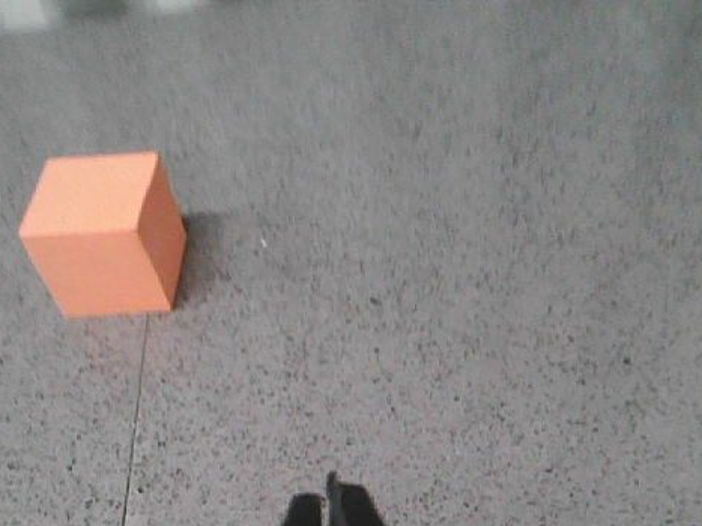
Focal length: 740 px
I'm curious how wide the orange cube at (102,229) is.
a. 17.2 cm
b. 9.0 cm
b
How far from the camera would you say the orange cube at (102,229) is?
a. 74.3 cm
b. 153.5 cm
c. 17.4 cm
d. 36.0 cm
d
